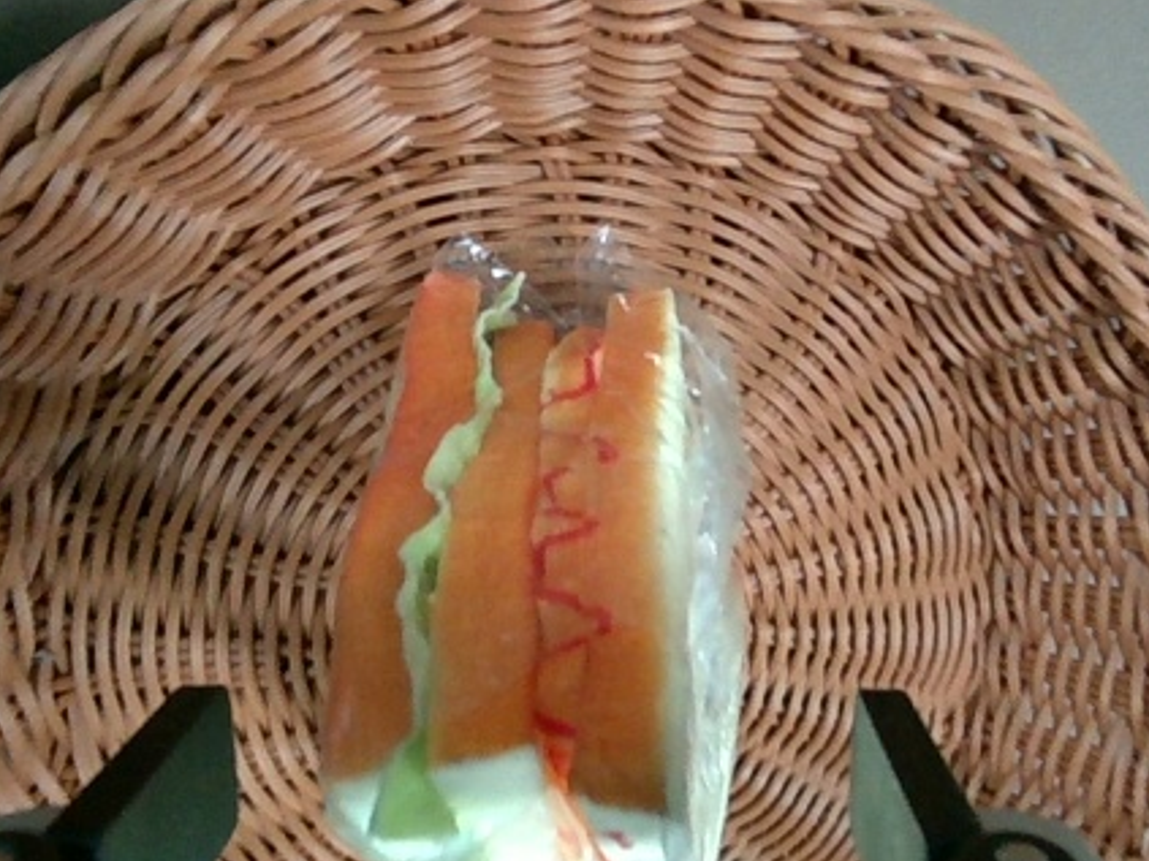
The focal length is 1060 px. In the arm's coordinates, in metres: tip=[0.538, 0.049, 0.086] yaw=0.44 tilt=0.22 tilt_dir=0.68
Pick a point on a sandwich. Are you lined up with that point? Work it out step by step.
Sandwich: pixel (541, 604)
Where the gripper would land: (551, 710)
Offset right in the image ≈ -0.005 m
Offset up in the image ≈ 0.027 m
Image right, in the arm's axes = (cos(yaw), sin(yaw)) = (cos(0.44), sin(0.44)) = (0.905, 0.426)
Image up, in the arm's axes = (-sin(yaw), cos(yaw)) = (-0.426, 0.905)
Move = offset right × image right + offset up × image up = -0.005 × (0.905, 0.426) + 0.027 × (-0.426, 0.905) = (-0.016, 0.022) m
Target = tip + move = (0.538, 0.049) + (-0.016, 0.022) = (0.522, 0.071) m
Distance to move = √((-0.016)² + 0.022²) = 0.027 m
Lined up (within 0.02 m)? 0.027 ≥ 0.02, so no
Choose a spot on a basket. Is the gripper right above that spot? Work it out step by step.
Basket: pixel (80, 384)
Where the gripper would land: (551, 710)
Offset right in the image ≈ -0.083 m
Offset up in the image ≈ 0.046 m
Image right, in the arm's axes = (cos(yaw), sin(yaw)) = (cos(0.44), sin(0.44)) = (0.905, 0.426)
Image up, in the arm's axes = (-sin(yaw), cos(yaw)) = (-0.426, 0.905)
Move = offset right × image right + offset up × image up = -0.083 × (0.905, 0.426) + 0.046 × (-0.426, 0.905) = (-0.095, 0.006) m
Target = tip + move = (0.538, 0.049) + (-0.095, 0.006) = (0.443, 0.055) m
Distance to move = √((-0.095)² + 0.006²) = 0.095 m
Lined up (within 0.02 m)? 0.095 ≥ 0.02, so no
